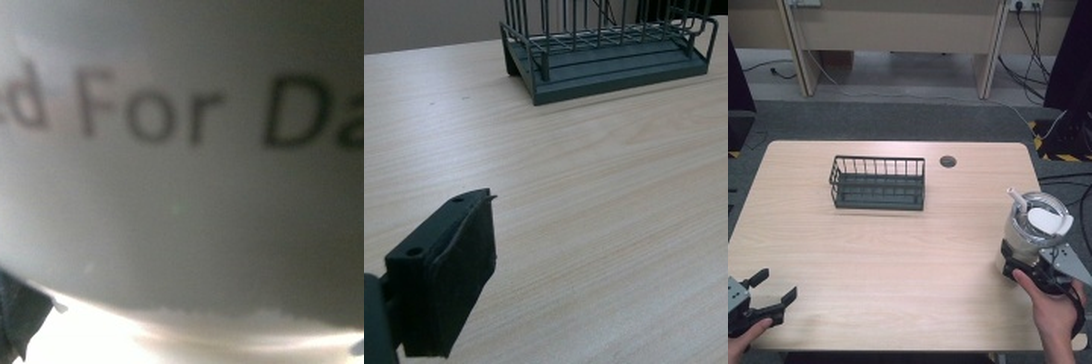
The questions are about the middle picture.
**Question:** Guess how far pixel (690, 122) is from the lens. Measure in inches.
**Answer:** It's about 12.8 inches away.

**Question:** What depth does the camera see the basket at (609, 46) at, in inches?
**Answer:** 15.7 inches, roughly.

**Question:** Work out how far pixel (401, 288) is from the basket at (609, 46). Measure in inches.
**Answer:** approx 15.5 inches

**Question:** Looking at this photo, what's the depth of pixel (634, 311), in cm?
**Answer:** 16.7 centimetres, roughly.

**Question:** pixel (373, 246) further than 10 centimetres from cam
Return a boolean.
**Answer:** true

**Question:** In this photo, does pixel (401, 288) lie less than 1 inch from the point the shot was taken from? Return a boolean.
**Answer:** false

